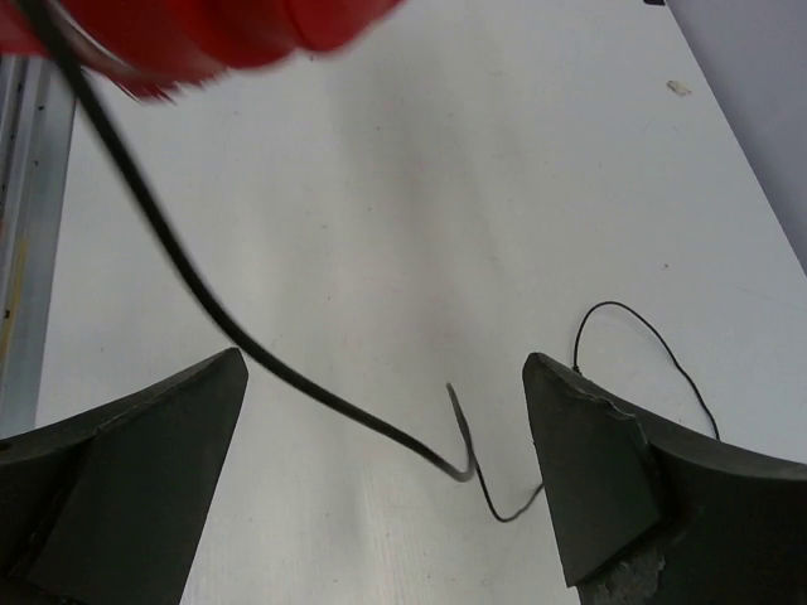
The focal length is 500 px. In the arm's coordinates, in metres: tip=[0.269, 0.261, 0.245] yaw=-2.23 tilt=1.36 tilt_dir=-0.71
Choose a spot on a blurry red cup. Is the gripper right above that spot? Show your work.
Blurry red cup: pixel (191, 30)
Spot straight below the gripper: (323, 472)
Error right in the image ~ -0.048 m
Error up in the image ~ 0.024 m
Image right, in the arm's axes = (cos(yaw), sin(yaw)) = (cos(-2.23), sin(-2.23)) = (-0.612, -0.790)
Image up, in the arm's axes = (-sin(yaw), cos(yaw)) = (0.790, -0.612)
Move = error right * image right + error up * image up = -0.048 * (-0.612, -0.790) + 0.024 * (0.790, -0.612) = (0.048, 0.023) m
Goal = tip + move = (0.269, 0.261) + (0.048, 0.023) = (0.317, 0.284) m
Length of the move = sqrt(0.048**2 + 0.023**2) = 0.053 m
Lined up (within 0.02 m)? 0.053 >= 0.02, so no
